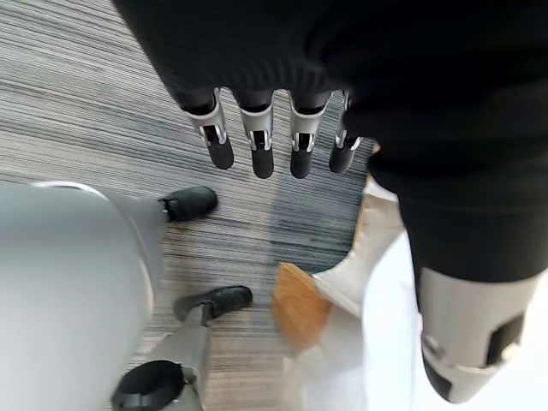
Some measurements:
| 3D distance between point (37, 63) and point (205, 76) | 641 mm |
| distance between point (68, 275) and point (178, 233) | 472 mm |
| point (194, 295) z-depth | 621 mm |
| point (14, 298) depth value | 110 mm |
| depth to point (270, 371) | 715 mm |
